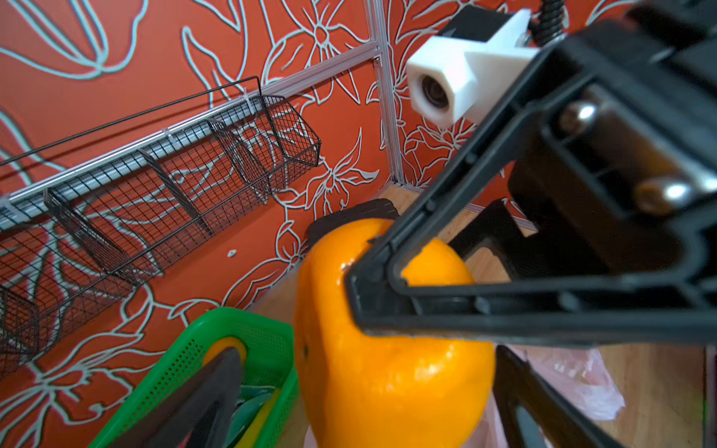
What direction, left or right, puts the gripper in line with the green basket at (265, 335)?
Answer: Left
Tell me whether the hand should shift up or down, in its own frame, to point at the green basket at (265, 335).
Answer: Down
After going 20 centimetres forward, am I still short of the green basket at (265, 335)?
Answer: Yes
